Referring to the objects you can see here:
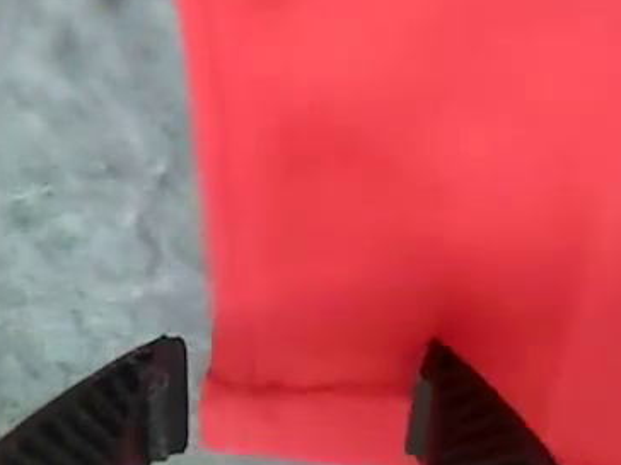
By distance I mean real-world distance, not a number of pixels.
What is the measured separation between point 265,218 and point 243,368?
0.031m

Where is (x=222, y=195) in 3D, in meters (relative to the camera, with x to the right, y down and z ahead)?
(-0.013, -0.006, 0.112)

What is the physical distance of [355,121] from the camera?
101mm

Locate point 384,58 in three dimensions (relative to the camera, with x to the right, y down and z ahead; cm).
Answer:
(0.9, -2.2, 9.8)

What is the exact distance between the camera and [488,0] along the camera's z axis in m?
0.096

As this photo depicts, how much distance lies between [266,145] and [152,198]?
0.024 m

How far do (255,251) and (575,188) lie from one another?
0.045 metres

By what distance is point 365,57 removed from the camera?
0.320 ft

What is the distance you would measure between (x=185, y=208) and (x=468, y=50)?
0.048 metres

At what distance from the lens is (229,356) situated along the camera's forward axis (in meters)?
0.128

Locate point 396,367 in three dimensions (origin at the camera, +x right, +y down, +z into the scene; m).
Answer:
(0.013, 0.021, 0.122)

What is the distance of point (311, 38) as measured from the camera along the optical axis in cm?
9.7

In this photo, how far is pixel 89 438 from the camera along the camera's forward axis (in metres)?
0.100

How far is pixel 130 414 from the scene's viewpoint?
0.351ft

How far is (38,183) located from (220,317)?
3.7cm

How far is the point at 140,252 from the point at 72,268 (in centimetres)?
1.4

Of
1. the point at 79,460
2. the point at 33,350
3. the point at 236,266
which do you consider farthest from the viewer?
the point at 33,350

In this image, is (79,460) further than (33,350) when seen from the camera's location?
No

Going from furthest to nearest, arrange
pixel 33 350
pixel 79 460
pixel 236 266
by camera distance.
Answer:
pixel 33 350 → pixel 236 266 → pixel 79 460

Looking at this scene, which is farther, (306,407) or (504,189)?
(306,407)

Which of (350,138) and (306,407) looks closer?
(350,138)

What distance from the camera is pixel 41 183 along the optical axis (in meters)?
0.121

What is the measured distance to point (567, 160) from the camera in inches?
4.09
